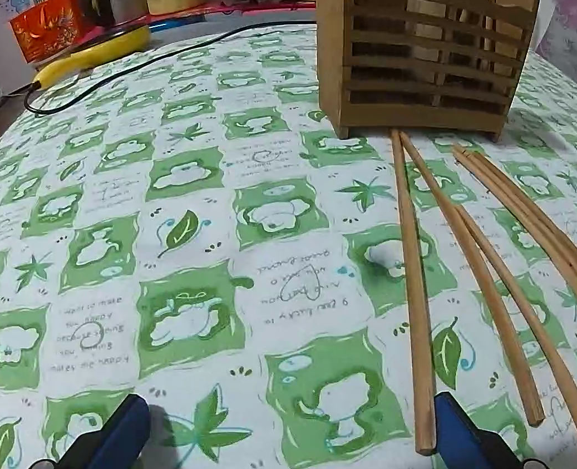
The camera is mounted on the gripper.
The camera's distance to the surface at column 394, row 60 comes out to nineteen centimetres.
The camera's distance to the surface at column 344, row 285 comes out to fourteen centimetres.
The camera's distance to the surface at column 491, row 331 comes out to twelve centimetres.
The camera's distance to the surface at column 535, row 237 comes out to sixteen centimetres.
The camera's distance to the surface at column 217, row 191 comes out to eighteen centimetres.
